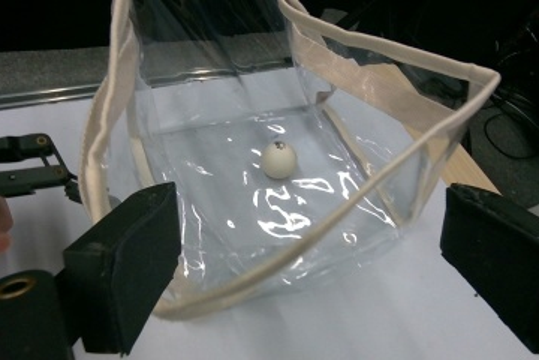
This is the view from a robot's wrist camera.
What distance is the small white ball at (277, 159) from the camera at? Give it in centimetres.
The small white ball at (277, 159) sits about 35.8 centimetres away.

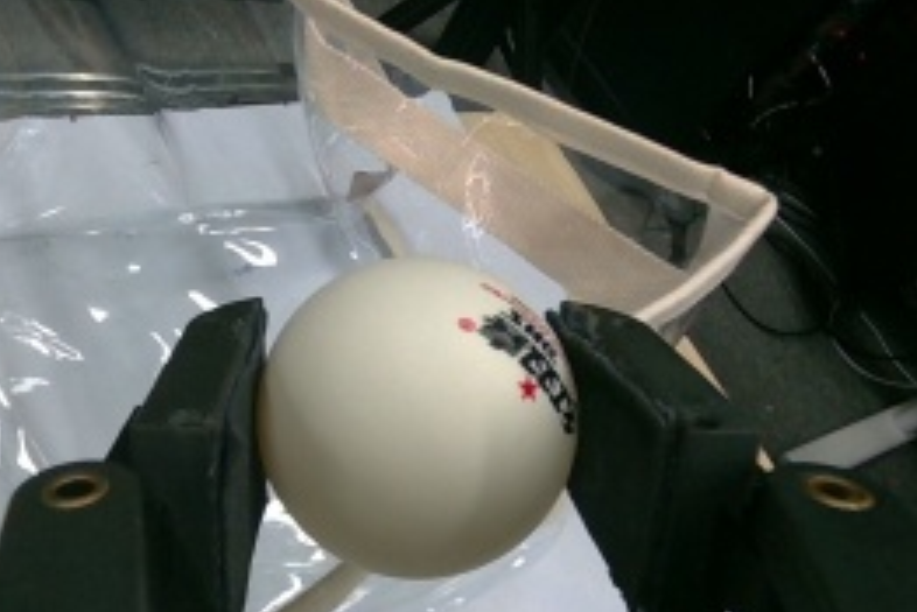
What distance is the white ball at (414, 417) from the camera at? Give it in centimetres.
The white ball at (414, 417) sits about 8.0 centimetres away.

